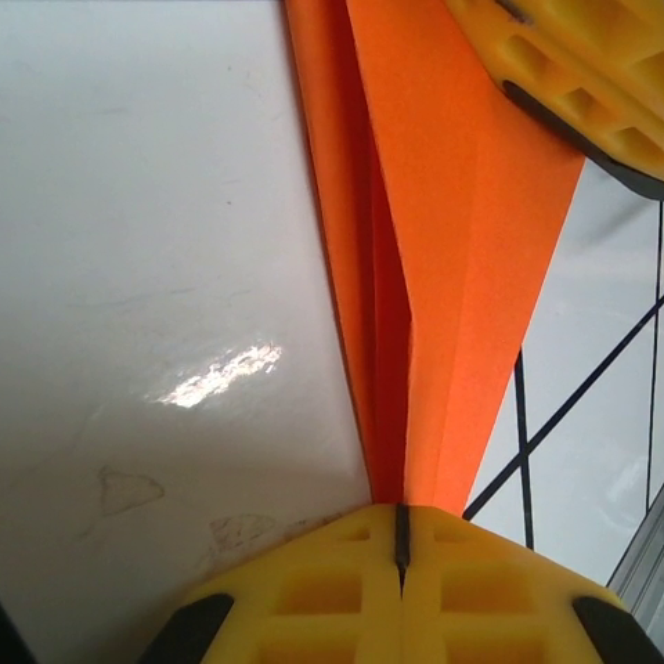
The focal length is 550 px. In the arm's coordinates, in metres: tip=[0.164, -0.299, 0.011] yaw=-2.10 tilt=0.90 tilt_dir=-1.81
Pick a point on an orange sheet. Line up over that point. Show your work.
Orange sheet: pixel (422, 152)
Going straight down, the gripper lands at: (382, 524)
Offset right in the image ≈ 0.007 m
Offset up in the image ≈ 0.063 m
Image right, in the arm's axes = (cos(yaw), sin(yaw)) = (cos(-2.10), sin(-2.10)) = (-0.505, -0.863)
Image up, in the arm's axes = (-sin(yaw), cos(yaw)) = (0.863, -0.505)
Move = offset right × image right + offset up × image up = 0.007 × (-0.505, -0.863) + 0.063 × (0.863, -0.505) = (0.051, -0.038) m
Goal = tip + move = (0.164, -0.299) + (0.051, -0.038) = (0.215, -0.337) m
Length of the move = √(0.051² + (-0.038)²) = 0.064 m
Already lined up (within 0.02 m)? 0.064 ≥ 0.02, so no
